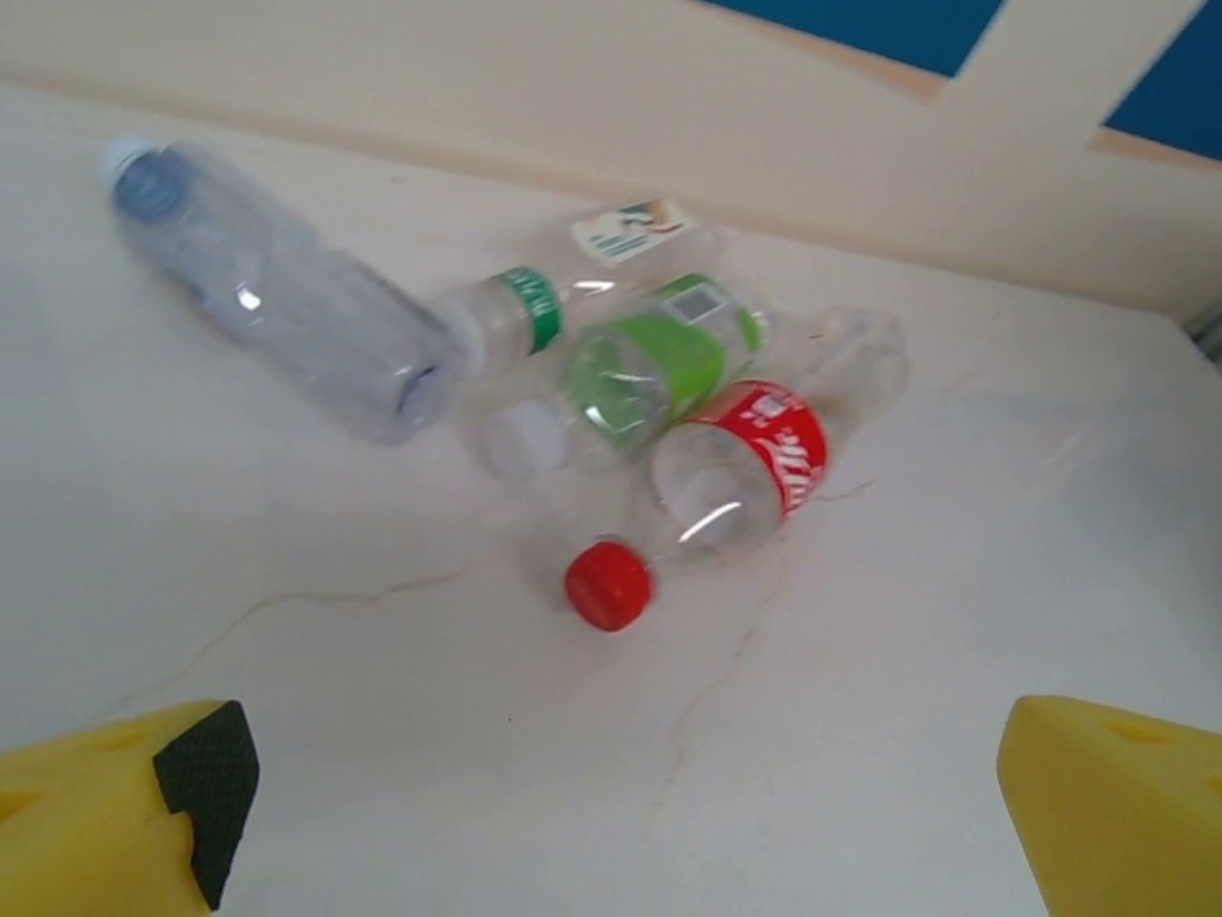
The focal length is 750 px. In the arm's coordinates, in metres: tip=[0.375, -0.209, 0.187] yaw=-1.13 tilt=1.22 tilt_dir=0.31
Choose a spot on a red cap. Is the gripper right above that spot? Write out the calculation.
Red cap: at (608, 581)
Where the gripper would land: below the picture
Error right in the picture ≈ 0.037 m
Error up in the picture ≈ 0.106 m
Picture right, in the arm's axes = (cos(yaw), sin(yaw)) = (cos(-1.13), sin(-1.13)) = (0.427, -0.904)
Picture up, in the arm's axes = (-sin(yaw), cos(yaw)) = (0.904, 0.427)
Move = error right × picture right + error up × picture up = 0.037 × (0.427, -0.904) + 0.106 × (0.904, 0.427) = (0.112, 0.012) m
Goal = tip + move = (0.375, -0.209) + (0.112, 0.012) = (0.487, -0.197) m
Distance to move = √(0.112² + 0.012²) = 0.113 m
Lined up (within 0.02 m)? 0.113 ≥ 0.02, so no
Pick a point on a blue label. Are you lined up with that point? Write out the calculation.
Blue label: at (149, 190)
Where the gripper would land: below the picture
Error right in the picture ≈ -0.169 m
Error up in the picture ≈ 0.260 m
Picture right, in the arm's axes = (cos(yaw), sin(yaw)) = (cos(-1.13), sin(-1.13)) = (0.427, -0.904)
Picture up, in the arm's axes = (-sin(yaw), cos(yaw)) = (0.904, 0.427)
Move = error right × picture right + error up × picture up = -0.169 × (0.427, -0.904) + 0.260 × (0.904, 0.427) = (0.163, 0.264) m
Goal = tip + move = (0.375, -0.209) + (0.163, 0.264) = (0.538, 0.055) m
Distance to move = √(0.163² + 0.264²) = 0.310 m
Lined up (within 0.02 m)? 0.310 ≥ 0.02, so no
